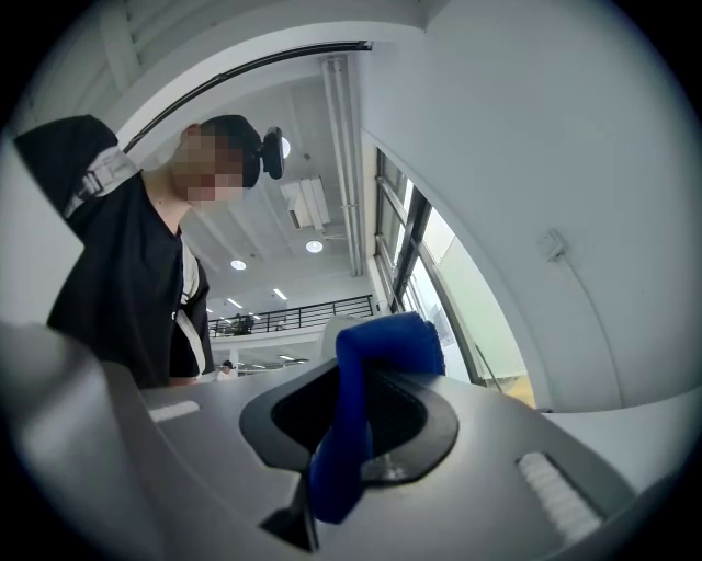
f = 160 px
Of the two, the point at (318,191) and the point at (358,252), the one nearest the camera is the point at (318,191).
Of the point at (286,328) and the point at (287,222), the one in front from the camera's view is the point at (287,222).
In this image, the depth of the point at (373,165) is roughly two hundred ninety-four centimetres.
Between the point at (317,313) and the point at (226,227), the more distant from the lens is the point at (317,313).
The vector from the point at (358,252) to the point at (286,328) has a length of three hundred sixty-three centimetres.
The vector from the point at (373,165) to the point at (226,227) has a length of four hundred forty-eight centimetres.
